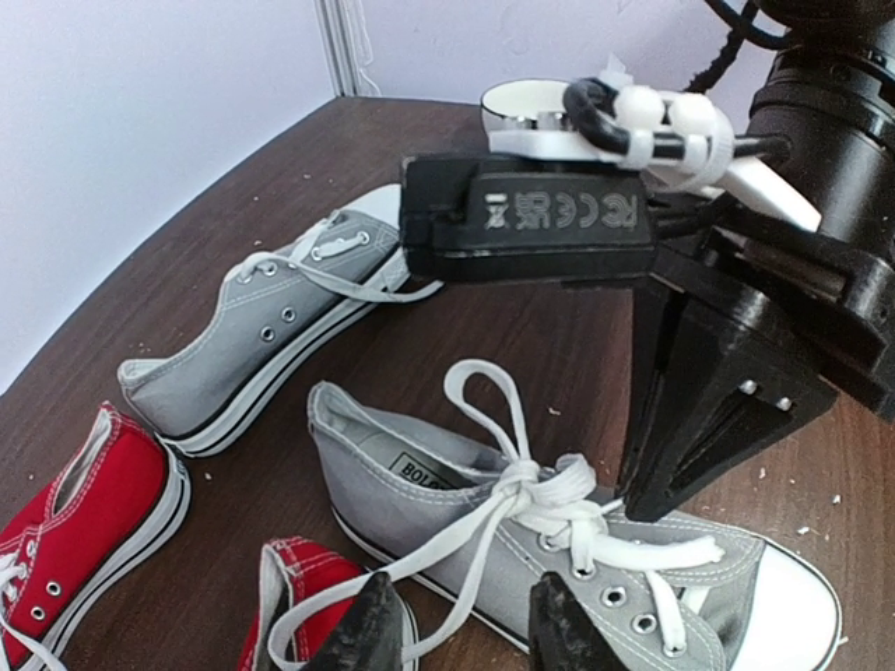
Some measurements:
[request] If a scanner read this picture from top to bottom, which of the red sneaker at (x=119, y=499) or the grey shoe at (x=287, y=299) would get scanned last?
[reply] the red sneaker
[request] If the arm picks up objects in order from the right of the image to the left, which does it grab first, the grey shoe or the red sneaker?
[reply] the grey shoe
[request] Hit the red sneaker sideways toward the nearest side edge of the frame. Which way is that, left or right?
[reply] left
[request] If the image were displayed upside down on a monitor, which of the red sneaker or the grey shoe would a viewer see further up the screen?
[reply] the red sneaker
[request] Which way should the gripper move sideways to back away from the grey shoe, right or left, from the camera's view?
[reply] right
